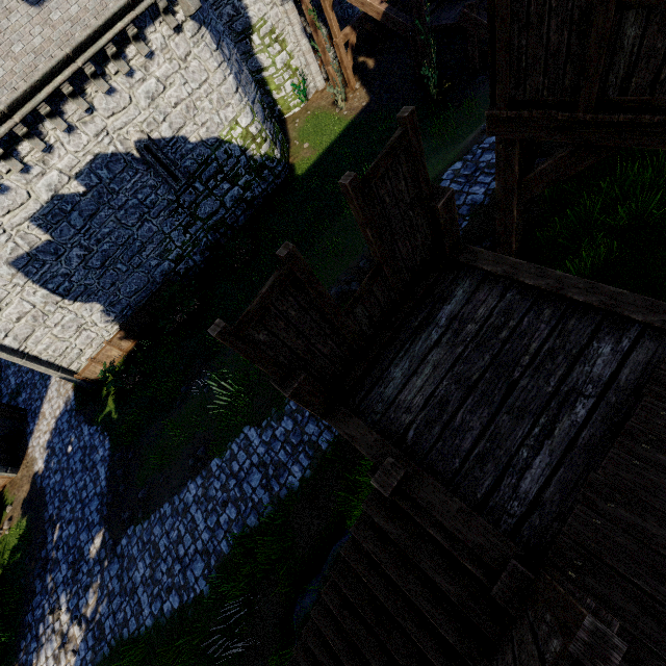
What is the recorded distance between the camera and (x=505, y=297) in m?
4.45

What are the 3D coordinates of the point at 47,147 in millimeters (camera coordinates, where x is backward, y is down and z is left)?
(-11453, -6389, 9825)

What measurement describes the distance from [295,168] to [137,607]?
19227 millimetres

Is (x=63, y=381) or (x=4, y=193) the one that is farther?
(x=63, y=381)

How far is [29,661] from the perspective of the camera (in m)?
10.3

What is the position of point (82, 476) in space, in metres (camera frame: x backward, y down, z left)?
(-13.33, 5.73, 10.02)

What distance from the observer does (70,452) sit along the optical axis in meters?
14.3

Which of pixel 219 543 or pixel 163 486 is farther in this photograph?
pixel 163 486

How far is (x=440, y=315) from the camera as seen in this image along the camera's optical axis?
4695 mm

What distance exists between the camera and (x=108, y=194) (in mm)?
13164

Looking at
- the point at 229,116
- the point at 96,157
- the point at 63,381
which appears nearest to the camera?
the point at 96,157

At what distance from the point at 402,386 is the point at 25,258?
49.2 ft

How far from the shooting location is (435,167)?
10227 mm

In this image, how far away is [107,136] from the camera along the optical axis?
12.4 meters

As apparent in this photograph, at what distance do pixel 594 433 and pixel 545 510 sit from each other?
925 millimetres

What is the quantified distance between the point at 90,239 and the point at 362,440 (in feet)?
47.9

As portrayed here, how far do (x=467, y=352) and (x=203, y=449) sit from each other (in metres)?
9.09

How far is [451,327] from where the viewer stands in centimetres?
455

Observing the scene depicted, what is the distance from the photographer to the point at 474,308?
4543mm

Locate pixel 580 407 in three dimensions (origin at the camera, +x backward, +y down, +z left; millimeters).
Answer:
(-3523, 787, -2615)

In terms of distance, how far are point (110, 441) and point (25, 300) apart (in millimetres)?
6381

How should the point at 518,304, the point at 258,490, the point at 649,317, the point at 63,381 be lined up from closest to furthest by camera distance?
the point at 649,317
the point at 518,304
the point at 258,490
the point at 63,381

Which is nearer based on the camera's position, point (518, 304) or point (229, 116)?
point (518, 304)
